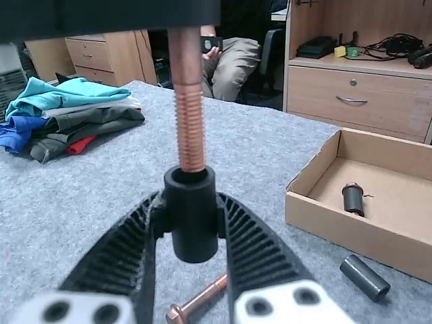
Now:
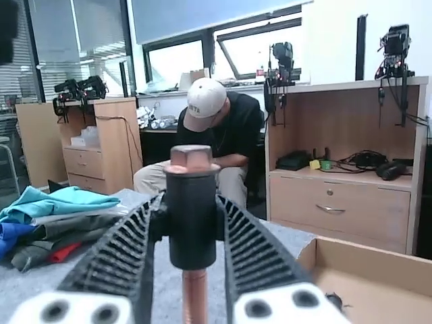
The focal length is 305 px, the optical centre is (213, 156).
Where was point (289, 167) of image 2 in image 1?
[311, 55]
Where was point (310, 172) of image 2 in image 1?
[334, 60]
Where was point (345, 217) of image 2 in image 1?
[366, 108]
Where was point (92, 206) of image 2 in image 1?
[102, 98]
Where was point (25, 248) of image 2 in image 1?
[41, 141]
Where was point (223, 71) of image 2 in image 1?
out of view
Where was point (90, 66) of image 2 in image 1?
out of view
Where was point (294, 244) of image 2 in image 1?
[315, 136]
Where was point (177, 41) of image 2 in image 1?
out of view
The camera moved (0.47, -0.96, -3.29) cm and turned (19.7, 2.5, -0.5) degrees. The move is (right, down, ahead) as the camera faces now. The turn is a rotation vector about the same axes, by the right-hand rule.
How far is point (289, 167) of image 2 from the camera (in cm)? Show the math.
Same point in image 1: (311, 55)
Lens distortion: small
With the camera's turn undone = (311, 55) rotated by (-19.7, -2.5, 0.5) degrees = (292, 165)
Parallax in x = 292 - 289 = 3 px, too small to triangulate
Depth by eye ~ 140.2 cm
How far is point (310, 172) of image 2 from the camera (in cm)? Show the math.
Same point in image 1: (334, 60)
Lens distortion: small
With the camera's turn undone = (334, 60) rotated by (-19.7, -2.5, 0.5) degrees = (314, 169)
Parallax in x = 314 - 310 = 4 px, too small to triangulate
Depth by eye ~ 133.2 cm
